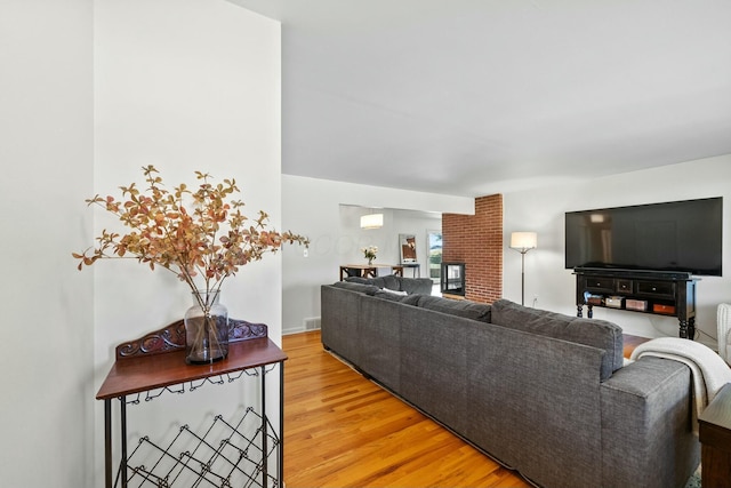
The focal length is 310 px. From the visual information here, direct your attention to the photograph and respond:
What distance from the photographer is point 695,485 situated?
5.03 feet

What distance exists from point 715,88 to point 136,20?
315 centimetres

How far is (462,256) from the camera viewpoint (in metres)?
6.48

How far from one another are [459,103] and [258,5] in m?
1.39

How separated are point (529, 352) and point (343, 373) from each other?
1.86 meters

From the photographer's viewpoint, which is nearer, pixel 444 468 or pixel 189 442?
pixel 189 442

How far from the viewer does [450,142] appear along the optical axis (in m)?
2.98

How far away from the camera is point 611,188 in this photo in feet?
14.3

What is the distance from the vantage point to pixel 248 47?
4.56ft

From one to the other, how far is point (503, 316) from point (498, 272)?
170 inches

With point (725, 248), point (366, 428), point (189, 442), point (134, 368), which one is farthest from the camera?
point (725, 248)

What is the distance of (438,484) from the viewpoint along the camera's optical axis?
157 cm

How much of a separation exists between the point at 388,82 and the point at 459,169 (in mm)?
2336

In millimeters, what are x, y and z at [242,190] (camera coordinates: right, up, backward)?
(-534, 234, -1361)

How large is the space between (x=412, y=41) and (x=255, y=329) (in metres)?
1.54

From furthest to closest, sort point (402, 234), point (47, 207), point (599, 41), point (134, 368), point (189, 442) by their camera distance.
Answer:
point (402, 234)
point (599, 41)
point (189, 442)
point (134, 368)
point (47, 207)

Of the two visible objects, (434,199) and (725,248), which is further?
(434,199)

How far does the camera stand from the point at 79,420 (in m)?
0.99

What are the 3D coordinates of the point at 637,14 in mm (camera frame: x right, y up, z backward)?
(1167, 984, -1341)

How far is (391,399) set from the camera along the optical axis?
2.44m

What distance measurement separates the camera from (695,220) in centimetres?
357

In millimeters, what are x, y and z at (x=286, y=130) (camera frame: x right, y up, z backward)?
(-689, 982, -2717)

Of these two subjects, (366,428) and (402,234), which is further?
(402,234)
